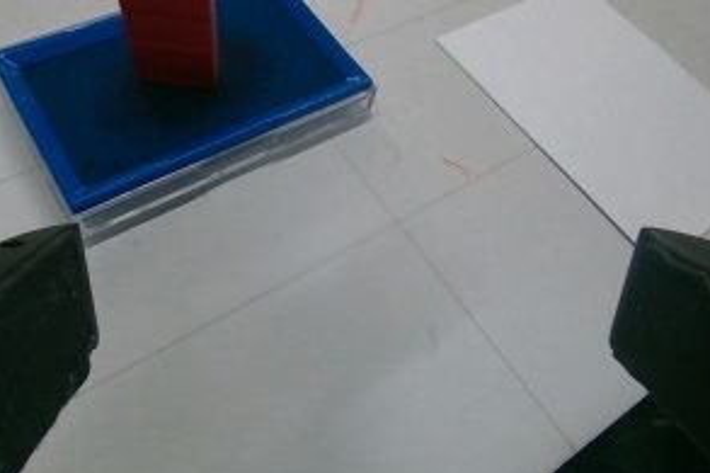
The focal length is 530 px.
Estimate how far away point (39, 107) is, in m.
0.200
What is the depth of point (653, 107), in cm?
25.6
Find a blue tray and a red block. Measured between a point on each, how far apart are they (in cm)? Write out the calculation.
Blue tray: at (141, 141), depth: about 19.9 cm
Red block: at (173, 25), depth: about 19.1 cm
Offset in the image plane: about 4.3 cm
Depth offset = 19.9 - 19.1 = 0.8 cm
Straight-line distance = sqrt(offset in the image plane^2 + depth offset^2) = sqrt(4.3^2 + 0.8^2) = 4.4 cm
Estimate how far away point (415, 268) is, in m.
0.205
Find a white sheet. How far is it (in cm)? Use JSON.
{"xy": [665, 158], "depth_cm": 24.3}
